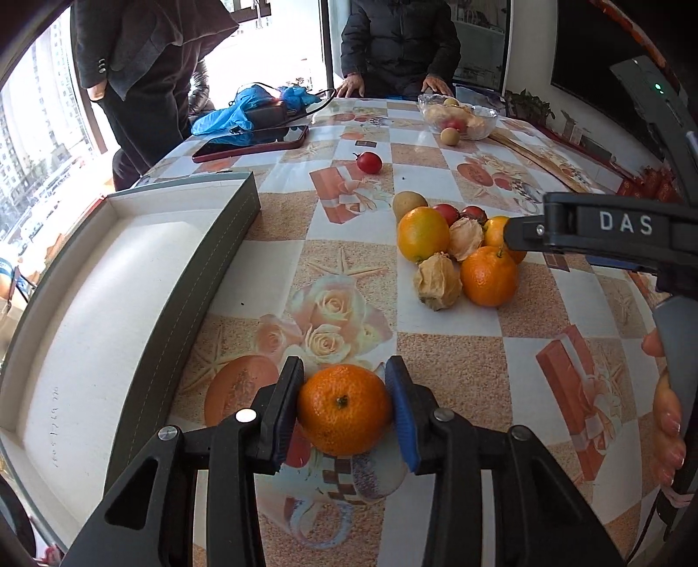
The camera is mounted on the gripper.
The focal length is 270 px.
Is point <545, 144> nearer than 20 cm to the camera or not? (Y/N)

N

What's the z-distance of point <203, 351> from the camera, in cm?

The camera is 13.5 cm from point <203, 351>.

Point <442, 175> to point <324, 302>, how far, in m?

Around 0.190 m, point to point.

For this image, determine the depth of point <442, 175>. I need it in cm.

It's 23.9 cm away.

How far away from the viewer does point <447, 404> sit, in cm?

I'd estimate 11.4 cm.

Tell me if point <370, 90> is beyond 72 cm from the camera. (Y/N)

Y

